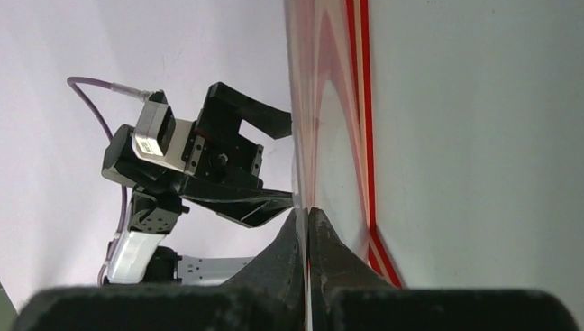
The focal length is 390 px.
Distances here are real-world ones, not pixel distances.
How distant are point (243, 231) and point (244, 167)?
720 mm

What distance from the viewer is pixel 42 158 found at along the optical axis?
1.00m

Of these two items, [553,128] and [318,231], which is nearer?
[318,231]

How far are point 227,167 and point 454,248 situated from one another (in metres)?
0.26

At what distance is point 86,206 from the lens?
3.477ft

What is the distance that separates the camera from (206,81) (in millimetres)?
968

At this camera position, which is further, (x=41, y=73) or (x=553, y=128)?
(x=41, y=73)

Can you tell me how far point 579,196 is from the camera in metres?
0.13

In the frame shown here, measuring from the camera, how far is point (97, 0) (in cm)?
88.3

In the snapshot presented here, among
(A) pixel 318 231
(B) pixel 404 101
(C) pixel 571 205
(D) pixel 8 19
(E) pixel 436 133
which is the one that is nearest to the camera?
(A) pixel 318 231

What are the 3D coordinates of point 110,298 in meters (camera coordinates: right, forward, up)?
(-0.016, 0.035, -0.012)

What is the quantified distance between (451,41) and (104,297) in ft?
0.69

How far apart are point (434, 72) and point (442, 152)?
4.9 cm

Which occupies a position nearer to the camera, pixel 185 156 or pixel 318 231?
pixel 318 231

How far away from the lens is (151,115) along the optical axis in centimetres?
37.6

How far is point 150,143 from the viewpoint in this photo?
37.9 centimetres

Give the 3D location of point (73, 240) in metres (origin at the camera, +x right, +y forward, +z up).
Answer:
(-0.604, 1.094, -0.207)

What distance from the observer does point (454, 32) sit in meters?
0.20

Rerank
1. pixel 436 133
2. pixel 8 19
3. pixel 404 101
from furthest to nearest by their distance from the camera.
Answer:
pixel 8 19
pixel 404 101
pixel 436 133

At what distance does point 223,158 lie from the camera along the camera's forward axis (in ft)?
1.40

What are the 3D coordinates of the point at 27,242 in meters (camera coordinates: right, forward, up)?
(-0.723, 1.086, -0.210)

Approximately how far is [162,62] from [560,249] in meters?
0.94

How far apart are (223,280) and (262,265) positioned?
686 mm
